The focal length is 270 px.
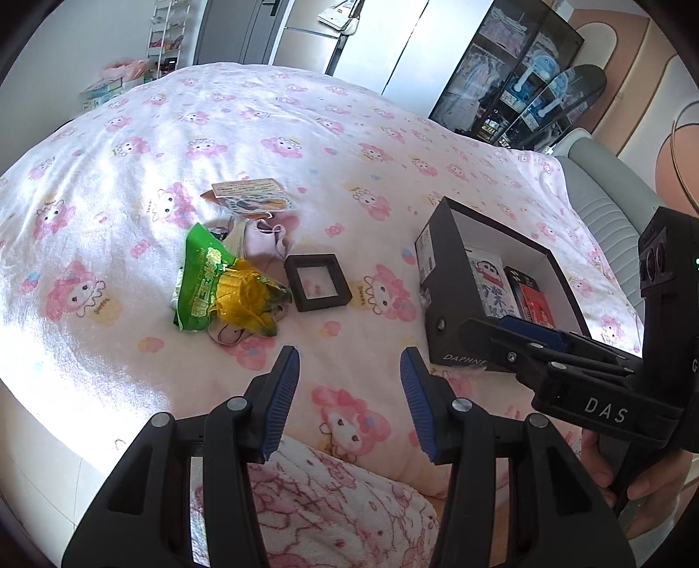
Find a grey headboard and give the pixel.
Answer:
[612,197]

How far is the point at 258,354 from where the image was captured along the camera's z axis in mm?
255

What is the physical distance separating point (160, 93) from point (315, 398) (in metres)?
0.90

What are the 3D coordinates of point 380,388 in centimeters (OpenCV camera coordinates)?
(3.6, 11.4, 27.8)

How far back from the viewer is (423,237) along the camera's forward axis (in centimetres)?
44.8

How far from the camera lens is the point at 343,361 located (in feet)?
0.93

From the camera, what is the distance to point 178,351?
0.698 ft

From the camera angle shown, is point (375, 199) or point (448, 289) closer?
point (448, 289)

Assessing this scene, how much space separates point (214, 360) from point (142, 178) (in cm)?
31.8

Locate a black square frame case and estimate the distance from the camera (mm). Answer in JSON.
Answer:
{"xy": [318, 282], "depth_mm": 338}

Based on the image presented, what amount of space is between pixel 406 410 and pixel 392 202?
1.251ft

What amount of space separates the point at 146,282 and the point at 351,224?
12.10 inches

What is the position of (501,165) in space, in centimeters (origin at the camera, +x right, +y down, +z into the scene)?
(71.8, -55.8, 101.4)

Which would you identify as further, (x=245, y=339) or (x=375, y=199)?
(x=375, y=199)

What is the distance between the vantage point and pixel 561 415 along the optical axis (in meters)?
0.07

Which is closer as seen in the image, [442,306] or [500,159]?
[442,306]

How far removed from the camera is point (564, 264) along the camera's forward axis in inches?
22.94

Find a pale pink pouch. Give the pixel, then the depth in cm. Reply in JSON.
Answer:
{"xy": [264, 238], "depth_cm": 30.5}

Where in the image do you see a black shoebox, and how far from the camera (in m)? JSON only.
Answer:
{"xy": [441, 280], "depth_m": 0.354}

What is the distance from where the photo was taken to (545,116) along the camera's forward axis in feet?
4.60

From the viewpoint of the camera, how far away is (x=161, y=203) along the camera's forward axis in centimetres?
30.3

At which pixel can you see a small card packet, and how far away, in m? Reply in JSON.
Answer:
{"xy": [249, 195], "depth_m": 0.365}
